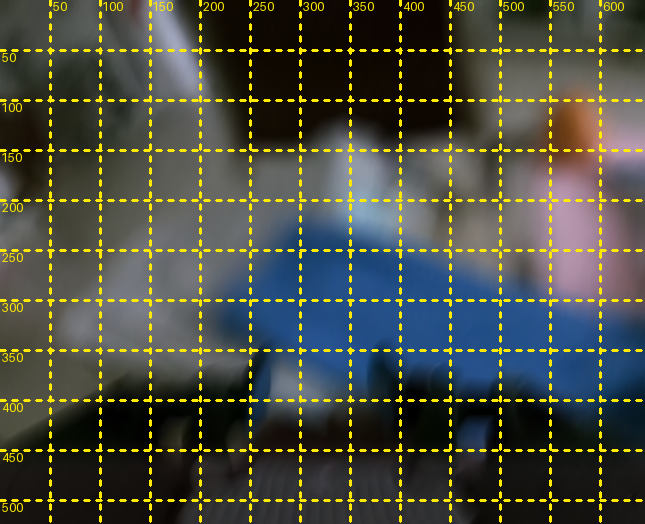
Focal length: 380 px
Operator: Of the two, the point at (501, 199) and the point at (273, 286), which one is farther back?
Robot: point at (501, 199)
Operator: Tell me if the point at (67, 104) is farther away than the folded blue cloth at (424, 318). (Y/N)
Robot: Y
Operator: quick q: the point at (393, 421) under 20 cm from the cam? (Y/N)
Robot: Y
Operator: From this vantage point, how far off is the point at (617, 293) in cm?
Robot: 28.3
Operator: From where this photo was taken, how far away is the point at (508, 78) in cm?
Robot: 155.8
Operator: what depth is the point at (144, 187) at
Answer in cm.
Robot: 202.3
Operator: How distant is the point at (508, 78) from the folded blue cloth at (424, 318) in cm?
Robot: 184.5
